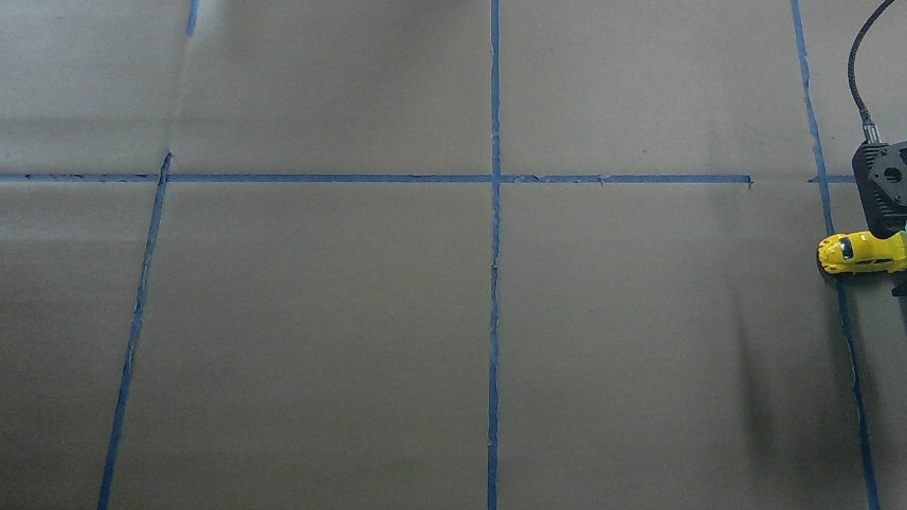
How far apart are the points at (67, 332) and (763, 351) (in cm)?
77.6
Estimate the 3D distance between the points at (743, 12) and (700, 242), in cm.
34.5
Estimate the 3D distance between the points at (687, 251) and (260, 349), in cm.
49.8
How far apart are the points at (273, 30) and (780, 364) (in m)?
0.76
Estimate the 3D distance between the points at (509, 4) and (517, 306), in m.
0.42
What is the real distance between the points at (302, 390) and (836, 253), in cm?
61.6
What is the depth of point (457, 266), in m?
0.86
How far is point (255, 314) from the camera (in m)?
0.83
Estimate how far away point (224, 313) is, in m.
0.83
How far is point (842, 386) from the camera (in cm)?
81.4
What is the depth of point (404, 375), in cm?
81.4
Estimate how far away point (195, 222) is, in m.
0.87
